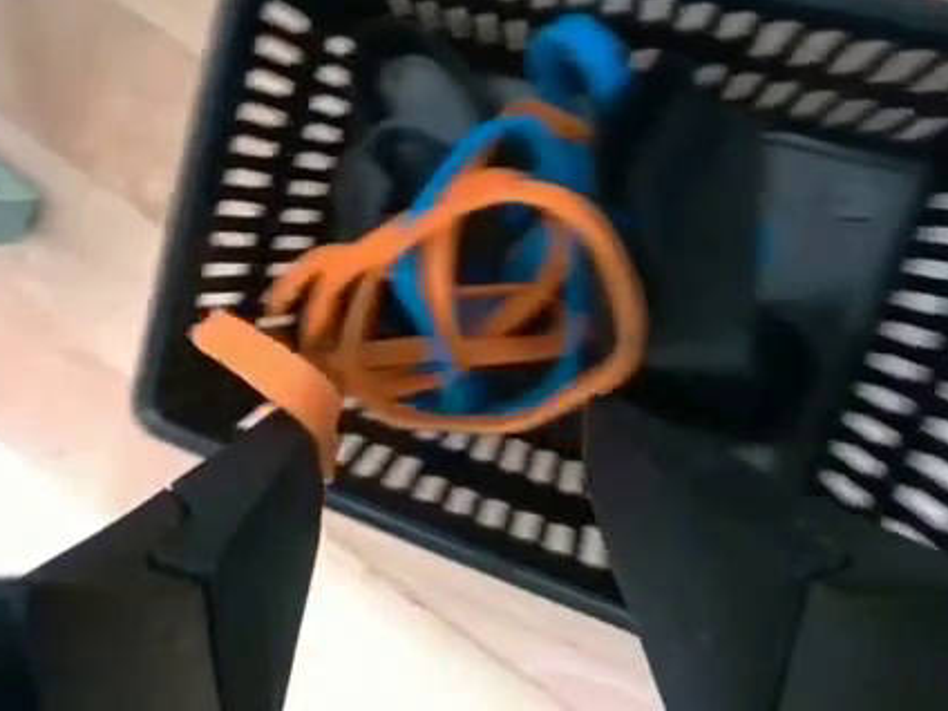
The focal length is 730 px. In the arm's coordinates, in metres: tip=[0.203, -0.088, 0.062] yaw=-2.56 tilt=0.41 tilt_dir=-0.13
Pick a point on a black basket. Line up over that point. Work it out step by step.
Black basket: at (931, 103)
Where the gripper would land: (520, 366)
Offset right in the picture ≈ 0.073 m
Offset up in the picture ≈ 0.053 m
Picture right, in the arm's axes = (cos(yaw), sin(yaw)) = (cos(-2.56), sin(-2.56)) = (-0.836, -0.549)
Picture up, in the arm's axes = (-sin(yaw), cos(yaw)) = (0.549, -0.836)
Move = offset right × picture right + offset up × picture up = 0.073 × (-0.836, -0.549) + 0.053 × (0.549, -0.836) = (-0.032, -0.084) m
Target = tip + move = (0.203, -0.088) + (-0.032, -0.084) = (0.171, -0.172) m
Distance to move = √((-0.032)² + (-0.084)²) = 0.090 m
Already lined up (within 0.02 m)? 0.090 ≥ 0.02, so no
